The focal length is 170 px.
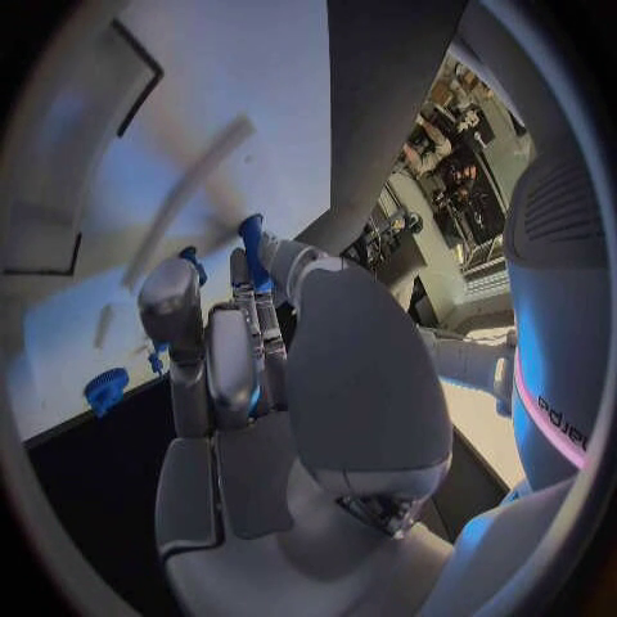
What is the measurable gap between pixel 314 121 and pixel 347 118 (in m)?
0.035

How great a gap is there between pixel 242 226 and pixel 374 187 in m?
0.253

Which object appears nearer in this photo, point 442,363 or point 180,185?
point 180,185

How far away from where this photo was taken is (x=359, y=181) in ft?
0.688

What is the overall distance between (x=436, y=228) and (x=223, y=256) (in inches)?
131.63

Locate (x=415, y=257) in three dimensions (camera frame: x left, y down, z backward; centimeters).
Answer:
(-96.4, -34.8, -130.4)

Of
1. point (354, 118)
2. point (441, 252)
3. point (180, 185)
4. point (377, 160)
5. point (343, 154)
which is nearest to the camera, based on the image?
point (180, 185)

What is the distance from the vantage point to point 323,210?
21.0cm

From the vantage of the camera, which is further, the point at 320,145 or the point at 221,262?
the point at 221,262

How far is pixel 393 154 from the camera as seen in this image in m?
0.196

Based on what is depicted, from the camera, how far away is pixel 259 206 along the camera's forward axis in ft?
0.389

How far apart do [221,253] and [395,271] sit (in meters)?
1.513

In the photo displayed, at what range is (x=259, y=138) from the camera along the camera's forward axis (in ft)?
0.242

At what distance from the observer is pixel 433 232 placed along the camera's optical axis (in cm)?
234.2

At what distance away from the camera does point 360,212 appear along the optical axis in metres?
0.346

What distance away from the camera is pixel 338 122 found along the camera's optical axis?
0.098 meters

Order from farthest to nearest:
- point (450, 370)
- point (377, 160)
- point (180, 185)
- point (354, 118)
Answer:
point (450, 370) → point (377, 160) → point (354, 118) → point (180, 185)

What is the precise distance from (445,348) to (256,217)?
1.580 feet

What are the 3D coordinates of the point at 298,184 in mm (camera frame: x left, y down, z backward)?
(5, -84, -133)

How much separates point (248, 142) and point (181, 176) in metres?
0.037

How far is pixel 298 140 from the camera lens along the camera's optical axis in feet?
0.305

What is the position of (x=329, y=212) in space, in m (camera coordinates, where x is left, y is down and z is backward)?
(-0.036, -0.111, -0.236)

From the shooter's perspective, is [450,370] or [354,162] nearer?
[354,162]
